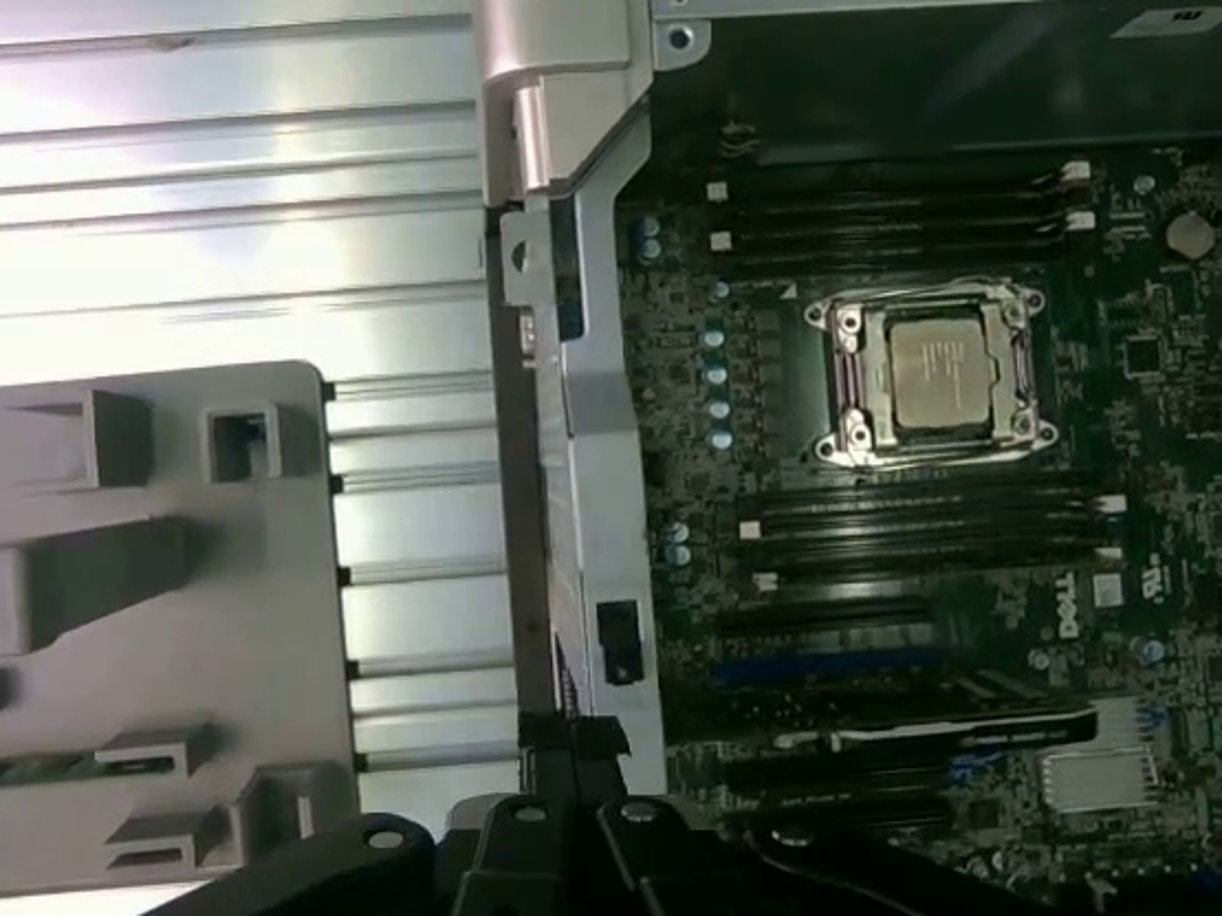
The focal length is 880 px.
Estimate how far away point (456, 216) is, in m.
0.378
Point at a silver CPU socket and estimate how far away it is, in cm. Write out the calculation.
Position in the image: (930, 362)
Endpoints: (834, 382), (1031, 366)
Apparent span = √((1031 − 834)² + (382 − 366)²) = 198 px
True span ≈ 8.3 cm
Depth = focal length × true span ÷ apparent span = 880 × 8.3 ÷ 198 = 36.9 cm
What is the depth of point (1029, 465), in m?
0.360
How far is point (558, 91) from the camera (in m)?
0.213
